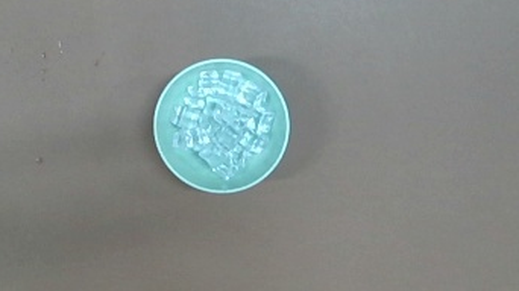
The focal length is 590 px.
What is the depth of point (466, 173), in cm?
63.3
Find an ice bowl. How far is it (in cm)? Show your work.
Position in the image: (222, 129)
Edge pixels: (173, 78), (269, 173)
Size in pixels = sqrt((269 - 173)^2 + (173 - 78)^2) = 135 px
Actual size: about 13.5 cm
Depth = focal length * actual size / size in pixels = 590 * 13.5 / 135 = 59.0 cm
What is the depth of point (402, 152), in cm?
63.1
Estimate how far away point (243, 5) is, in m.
0.611
